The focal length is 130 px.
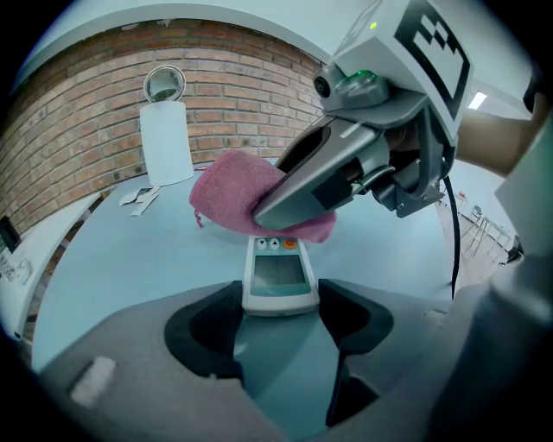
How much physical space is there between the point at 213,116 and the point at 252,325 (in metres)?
0.679

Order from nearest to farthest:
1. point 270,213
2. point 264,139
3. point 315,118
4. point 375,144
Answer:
point 375,144 < point 270,213 < point 264,139 < point 315,118

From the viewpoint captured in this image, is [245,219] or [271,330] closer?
[271,330]

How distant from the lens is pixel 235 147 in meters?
0.567

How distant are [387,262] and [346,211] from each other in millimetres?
111

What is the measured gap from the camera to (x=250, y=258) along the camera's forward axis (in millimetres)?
81

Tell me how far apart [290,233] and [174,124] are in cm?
38.0

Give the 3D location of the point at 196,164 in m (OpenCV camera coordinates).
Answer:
(-0.352, -0.226, 0.484)

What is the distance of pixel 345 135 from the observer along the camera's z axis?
70 millimetres

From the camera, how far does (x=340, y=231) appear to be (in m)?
0.170

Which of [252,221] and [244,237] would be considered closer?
[252,221]

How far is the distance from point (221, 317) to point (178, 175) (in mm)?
387

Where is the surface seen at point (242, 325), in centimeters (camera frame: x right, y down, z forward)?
(-2.6, 7.8, 7.6)

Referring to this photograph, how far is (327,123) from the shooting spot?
9.8cm

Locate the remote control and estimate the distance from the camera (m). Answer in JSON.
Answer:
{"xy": [277, 274], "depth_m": 0.085}

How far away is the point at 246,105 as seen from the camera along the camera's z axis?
1.611 feet

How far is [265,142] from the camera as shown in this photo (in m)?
0.644

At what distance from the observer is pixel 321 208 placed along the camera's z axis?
0.319ft
